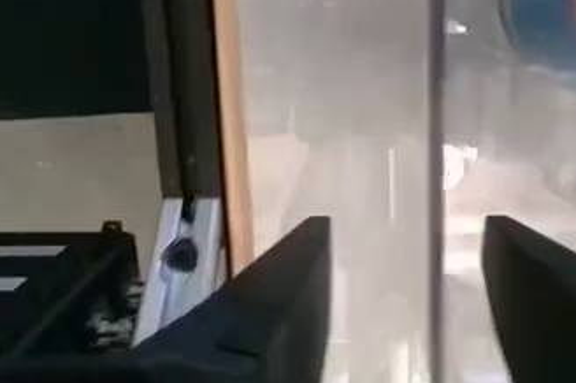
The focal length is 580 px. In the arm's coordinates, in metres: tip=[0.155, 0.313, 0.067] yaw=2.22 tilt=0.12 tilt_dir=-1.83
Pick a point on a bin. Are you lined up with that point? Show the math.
Bin: at (438, 88)
Spot straight below the gripper: (412, 123)
Offset right in the picture ≈ 0.008 m
Offset up in the picture ≈ 0.013 m
Picture right, in the arm's axes = (cos(yaw), sin(yaw)) = (cos(2.22), sin(2.22)) = (-0.605, 0.797)
Picture up, in the arm's axes = (-sin(yaw), cos(yaw)) = (-0.797, -0.605)
Move = offset right * picture right + offset up * picture up = 0.008 * (-0.605, 0.797) + 0.013 * (-0.797, -0.605) = (-0.015, -0.001) m
Goal = tip + move = (0.155, 0.313) + (-0.015, -0.001) = (0.140, 0.312) m
Length of the move = sqrt((-0.015)^2 + (-0.001)^2) = 0.015 m
Lined up (within 0.02 m)? 0.015 < 0.02, so yes
